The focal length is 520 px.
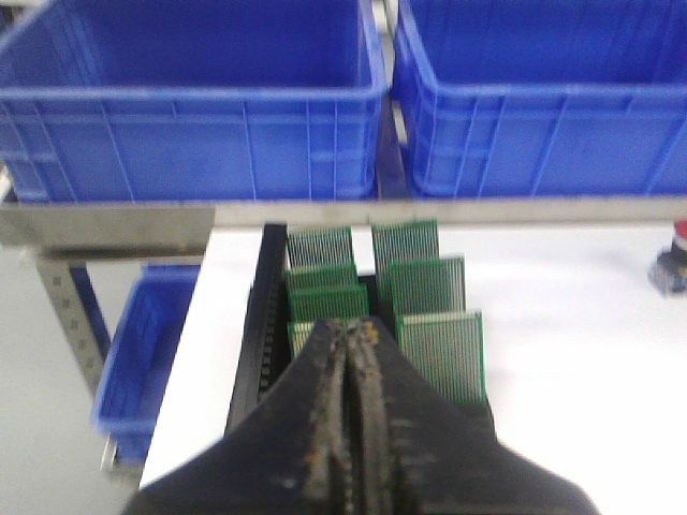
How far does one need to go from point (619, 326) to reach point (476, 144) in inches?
9.05

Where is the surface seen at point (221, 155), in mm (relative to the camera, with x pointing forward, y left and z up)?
(568, 132, 85)

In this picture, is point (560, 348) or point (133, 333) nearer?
point (560, 348)

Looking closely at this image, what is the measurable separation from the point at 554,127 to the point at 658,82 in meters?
0.386

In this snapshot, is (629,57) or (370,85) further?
(629,57)

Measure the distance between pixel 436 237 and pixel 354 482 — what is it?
385mm

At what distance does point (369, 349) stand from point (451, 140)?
0.490 m

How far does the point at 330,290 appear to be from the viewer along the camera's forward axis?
15.90 inches

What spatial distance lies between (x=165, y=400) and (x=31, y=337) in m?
1.318

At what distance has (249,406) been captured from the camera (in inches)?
12.50

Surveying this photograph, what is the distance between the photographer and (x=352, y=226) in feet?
2.076

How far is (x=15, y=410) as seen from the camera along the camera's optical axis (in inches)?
51.44

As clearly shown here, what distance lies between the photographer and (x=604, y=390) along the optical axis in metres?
0.443

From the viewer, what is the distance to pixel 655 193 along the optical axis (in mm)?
634

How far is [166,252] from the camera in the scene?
663 millimetres

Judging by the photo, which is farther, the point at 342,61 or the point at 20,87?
the point at 342,61

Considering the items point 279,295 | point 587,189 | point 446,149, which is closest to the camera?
point 279,295

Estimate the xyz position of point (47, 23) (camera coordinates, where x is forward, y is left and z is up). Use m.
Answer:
(0.660, 0.369, 0.262)

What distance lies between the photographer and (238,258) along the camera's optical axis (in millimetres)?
580

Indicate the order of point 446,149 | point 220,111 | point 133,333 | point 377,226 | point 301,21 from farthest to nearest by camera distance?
point 133,333 > point 301,21 > point 446,149 > point 220,111 > point 377,226

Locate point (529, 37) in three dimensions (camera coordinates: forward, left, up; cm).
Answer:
(79.7, -27.8, 29.6)

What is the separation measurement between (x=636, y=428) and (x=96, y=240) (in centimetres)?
58.9

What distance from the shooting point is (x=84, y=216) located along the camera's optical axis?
61.0 cm
